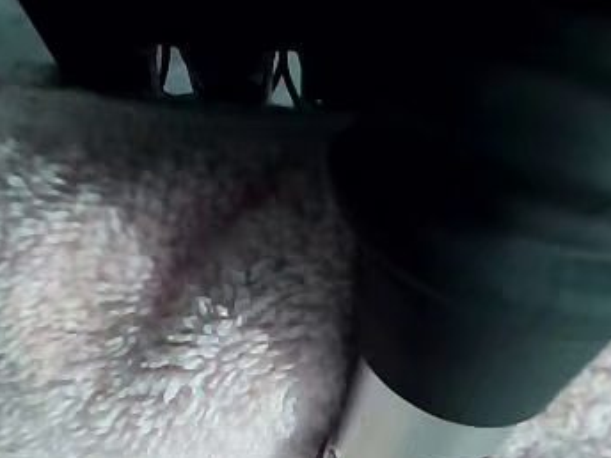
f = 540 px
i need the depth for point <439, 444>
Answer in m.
0.068 meters.
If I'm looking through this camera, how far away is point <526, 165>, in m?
0.045 meters.
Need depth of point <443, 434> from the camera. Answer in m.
0.067 meters.
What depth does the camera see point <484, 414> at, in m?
0.066 meters.
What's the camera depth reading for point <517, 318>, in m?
0.054 meters.
